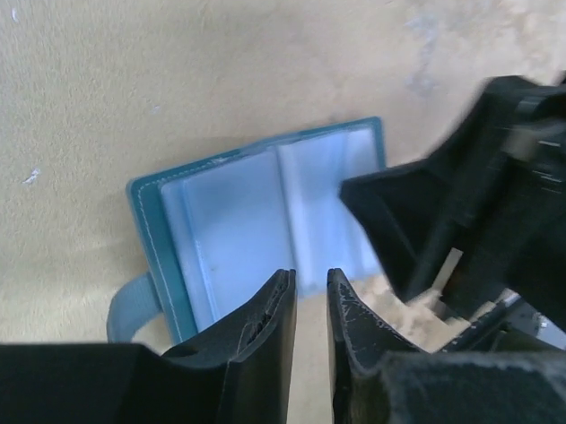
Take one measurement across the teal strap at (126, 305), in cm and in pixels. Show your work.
Real span ≈ 2.0 cm
Edge pixels: (115, 293), (144, 324)
Span in pixels = sqrt((144 - 115)^2 + (324 - 293)^2) = 42 px
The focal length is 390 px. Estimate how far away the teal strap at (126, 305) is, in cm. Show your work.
Depth = focal length * real span / span in pixels = 390 * 2.0 / 42 = 18.6 cm
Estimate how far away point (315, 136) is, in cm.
22.0
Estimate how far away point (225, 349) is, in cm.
7.2
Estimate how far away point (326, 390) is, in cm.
28.4
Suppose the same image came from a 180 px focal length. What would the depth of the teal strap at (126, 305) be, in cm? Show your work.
Depth = focal length * real span / span in pixels = 180 * 2.0 / 42 = 8.6 cm
